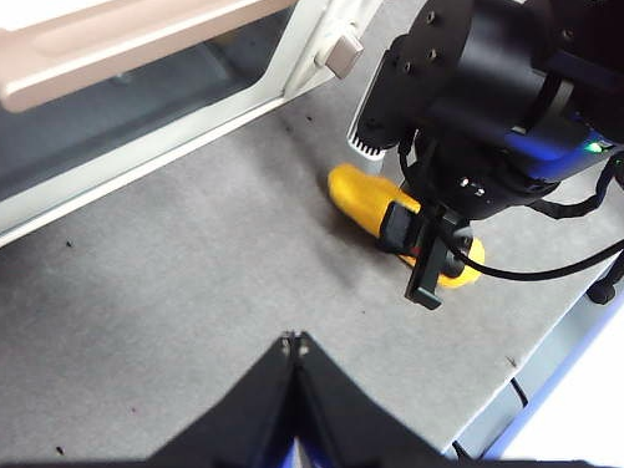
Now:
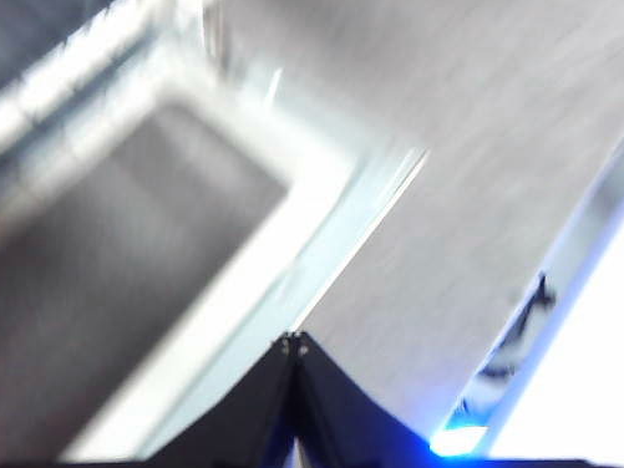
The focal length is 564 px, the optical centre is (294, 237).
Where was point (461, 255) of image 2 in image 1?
[473, 319]
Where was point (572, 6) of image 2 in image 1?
hidden
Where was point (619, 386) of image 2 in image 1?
[593, 455]
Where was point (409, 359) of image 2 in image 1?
[422, 390]
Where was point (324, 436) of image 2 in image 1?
on the gripper
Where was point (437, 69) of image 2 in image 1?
hidden
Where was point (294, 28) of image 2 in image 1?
hidden
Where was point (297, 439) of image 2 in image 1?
on the gripper
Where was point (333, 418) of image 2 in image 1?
on the gripper
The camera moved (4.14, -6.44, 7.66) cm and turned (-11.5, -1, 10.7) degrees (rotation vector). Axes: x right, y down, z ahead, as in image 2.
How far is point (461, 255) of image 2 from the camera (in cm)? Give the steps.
Same point in image 1: (473, 319)
Lens distortion: small
With the camera's turn undone = (473, 319) rotated by (11.5, 1, -10.7) degrees = (485, 170)
Shift in y = 170 - 255 = -85 px
Pixels from centre = 170 - 237 = -67 px
Depth = (focal length * move down - pixels from centre * move ahead) / shift = (564 * (-6.44) - (-67) * 7.66) / (-85) = (-3632.16 - (-513.22)) / (-85) = -3118.94 / (-85) = 36.7 cm
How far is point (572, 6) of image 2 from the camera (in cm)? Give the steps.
Same point in image 1: hidden, so can't triangulate
Estimated depth ≈ 45.8 cm
